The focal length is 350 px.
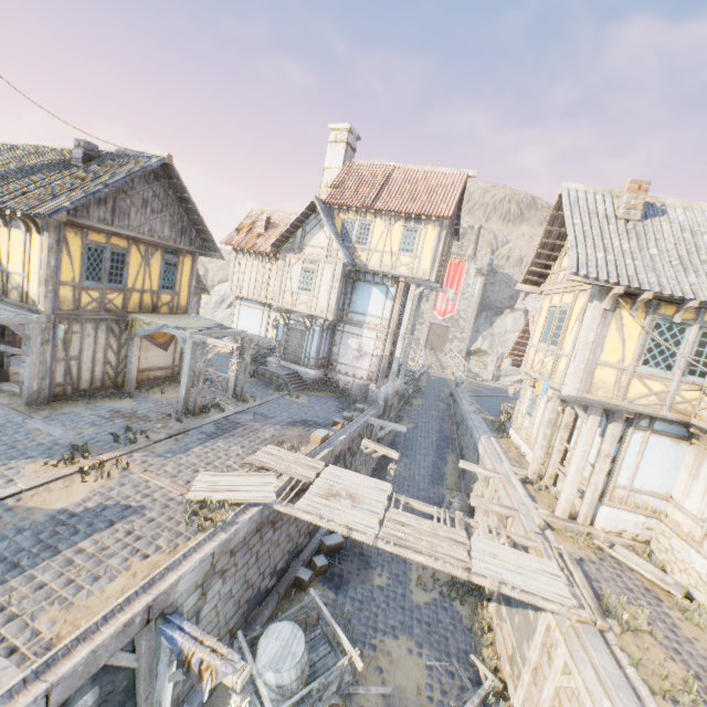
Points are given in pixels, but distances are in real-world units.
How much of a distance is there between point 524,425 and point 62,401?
1899cm

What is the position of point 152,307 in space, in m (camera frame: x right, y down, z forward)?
(-8.17, -1.87, 14.41)

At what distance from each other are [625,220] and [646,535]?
8.94 metres

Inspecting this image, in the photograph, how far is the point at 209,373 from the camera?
17.8 meters

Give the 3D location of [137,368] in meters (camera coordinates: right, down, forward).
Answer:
(-8.83, 0.61, 14.45)

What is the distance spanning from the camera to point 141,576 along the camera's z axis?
611 cm

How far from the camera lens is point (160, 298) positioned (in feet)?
48.2

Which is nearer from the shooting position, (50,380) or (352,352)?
(50,380)

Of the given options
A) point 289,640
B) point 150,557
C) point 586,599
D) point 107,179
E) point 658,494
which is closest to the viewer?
point 150,557

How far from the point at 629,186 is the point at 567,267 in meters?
2.54

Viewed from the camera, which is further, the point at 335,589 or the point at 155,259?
the point at 155,259

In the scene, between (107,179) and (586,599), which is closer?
(586,599)

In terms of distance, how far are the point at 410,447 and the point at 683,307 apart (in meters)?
14.9

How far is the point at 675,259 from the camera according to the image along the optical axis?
30.0ft

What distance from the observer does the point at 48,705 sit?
433cm

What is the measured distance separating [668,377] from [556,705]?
785cm

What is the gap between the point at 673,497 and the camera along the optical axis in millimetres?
9883

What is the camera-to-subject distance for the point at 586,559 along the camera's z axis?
30.2 feet

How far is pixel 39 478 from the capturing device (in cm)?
789

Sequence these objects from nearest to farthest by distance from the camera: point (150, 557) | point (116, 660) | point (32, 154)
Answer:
1. point (116, 660)
2. point (150, 557)
3. point (32, 154)

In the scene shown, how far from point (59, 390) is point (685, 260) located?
62.4 ft

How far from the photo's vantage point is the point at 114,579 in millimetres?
5938

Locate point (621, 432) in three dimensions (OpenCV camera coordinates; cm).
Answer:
(778, 229, 1027)
